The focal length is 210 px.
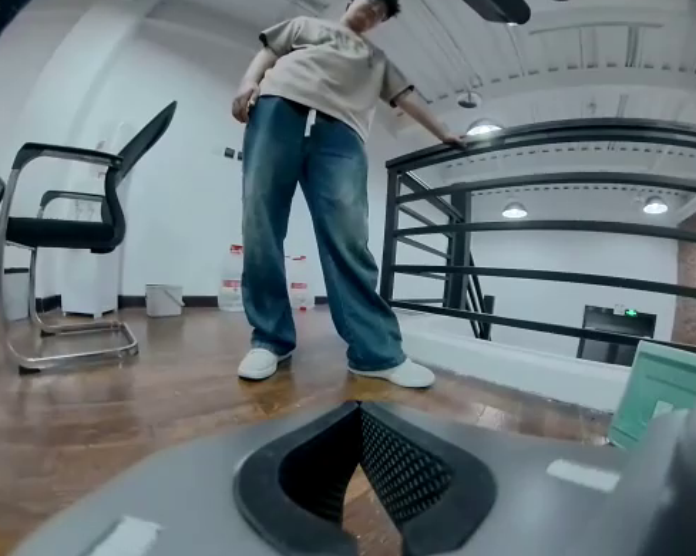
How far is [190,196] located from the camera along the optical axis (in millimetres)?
1387

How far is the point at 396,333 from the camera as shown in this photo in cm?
64.0

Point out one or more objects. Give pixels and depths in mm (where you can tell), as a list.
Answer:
- office chair (83,225)
- black railing (538,225): 589 mm

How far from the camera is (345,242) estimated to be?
2.021ft

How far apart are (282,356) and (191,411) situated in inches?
13.28

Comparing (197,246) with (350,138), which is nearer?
(350,138)

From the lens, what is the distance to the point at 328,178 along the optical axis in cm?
61.1

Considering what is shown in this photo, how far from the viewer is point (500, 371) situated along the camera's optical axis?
1.945ft

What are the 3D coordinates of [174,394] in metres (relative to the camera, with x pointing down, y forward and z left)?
(0.269, 0.390, 0.423)

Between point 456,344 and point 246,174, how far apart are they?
879 millimetres

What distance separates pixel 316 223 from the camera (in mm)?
649

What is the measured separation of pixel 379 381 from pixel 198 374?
53.9 centimetres

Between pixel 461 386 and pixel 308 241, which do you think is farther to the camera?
pixel 308 241

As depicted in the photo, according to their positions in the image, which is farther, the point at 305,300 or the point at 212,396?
the point at 305,300

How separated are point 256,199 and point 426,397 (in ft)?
2.324

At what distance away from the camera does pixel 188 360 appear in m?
0.583

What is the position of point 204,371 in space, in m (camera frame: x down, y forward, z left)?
(0.270, 0.535, 0.432)

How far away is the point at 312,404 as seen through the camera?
451 millimetres
